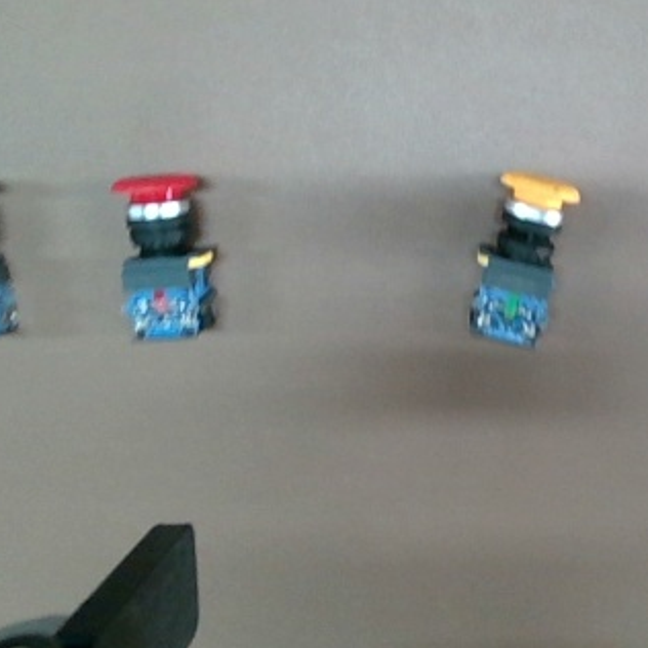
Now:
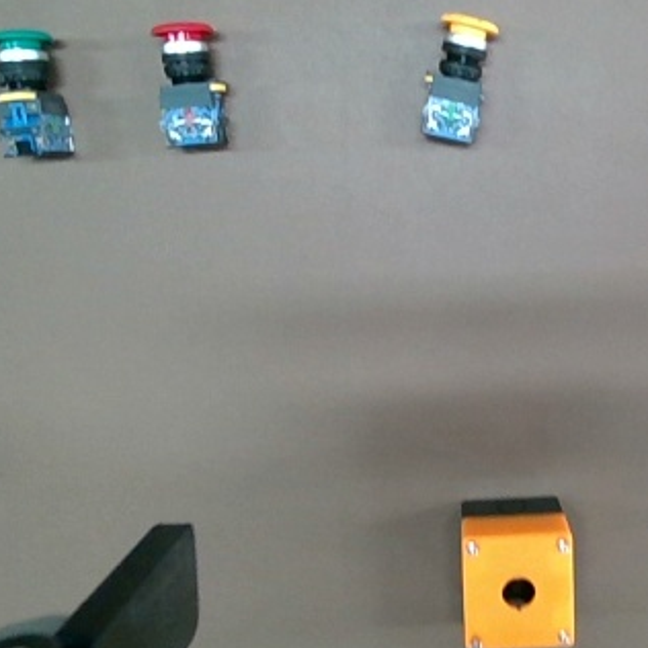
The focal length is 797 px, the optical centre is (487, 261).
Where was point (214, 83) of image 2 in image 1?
[195, 255]
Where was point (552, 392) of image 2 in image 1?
[623, 643]
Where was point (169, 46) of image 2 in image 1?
[135, 209]
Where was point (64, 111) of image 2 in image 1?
[3, 276]
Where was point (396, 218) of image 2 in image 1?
[432, 423]
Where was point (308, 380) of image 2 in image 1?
[312, 616]
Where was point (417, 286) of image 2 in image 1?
[455, 508]
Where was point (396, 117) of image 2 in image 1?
[437, 296]
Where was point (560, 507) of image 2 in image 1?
out of view
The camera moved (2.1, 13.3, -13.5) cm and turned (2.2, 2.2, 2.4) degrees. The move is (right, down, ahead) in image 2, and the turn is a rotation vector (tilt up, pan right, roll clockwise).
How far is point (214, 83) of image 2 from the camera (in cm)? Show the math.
Match in image 1: (195, 255)
Lens distortion: small
With the camera's turn undone = (195, 255) rotated by (-2.2, -2.2, -2.4) degrees = (160, 299)
Shift in y = 299 - 83 = 216 px
Pixels from centre = 299 - 261 = 38 px
Depth = (focal length × move down - pixels from centre × move ahead) / shift = (797 × 13.3 - 38 × (-13.5)) / 216 = (10600.1 - (-513)) / 216 = 11113.1 / 216 = 51.4 cm
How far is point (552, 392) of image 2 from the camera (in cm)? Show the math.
Match in image 1: (623, 643)
Lens distortion: small
With the camera's turn undone = (623, 643) rotated by (-2.2, -2.2, -2.4) degrees = (611, 673)
Shift in y = 673 - 392 = 281 px
Pixels from centre = 673 - 261 = 412 px
Depth = (focal length × move down - pixels from centre × move ahead) / shift = (797 × 13.3 - 412 × (-13.5)) / 281 = (10600.1 - (-5562)) / 281 = 16162.1 / 281 = 57.5 cm
